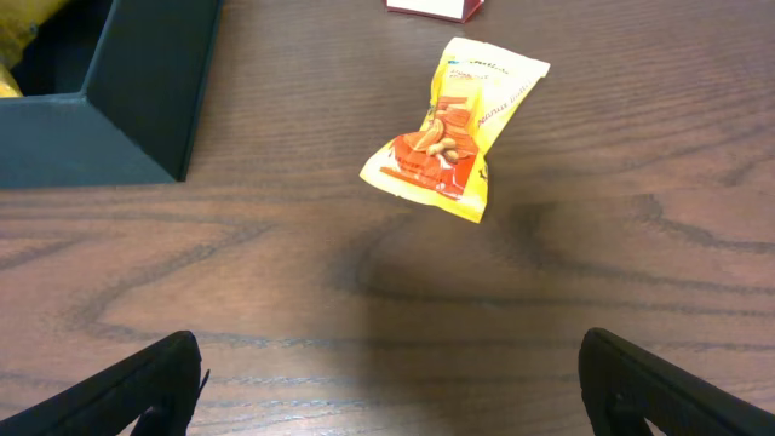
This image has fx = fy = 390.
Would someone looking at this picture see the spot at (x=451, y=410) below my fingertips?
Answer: Yes.
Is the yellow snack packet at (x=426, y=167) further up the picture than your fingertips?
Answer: Yes.
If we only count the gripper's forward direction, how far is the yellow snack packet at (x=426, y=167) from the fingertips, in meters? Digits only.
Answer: 0.117
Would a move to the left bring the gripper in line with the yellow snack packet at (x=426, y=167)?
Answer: No.
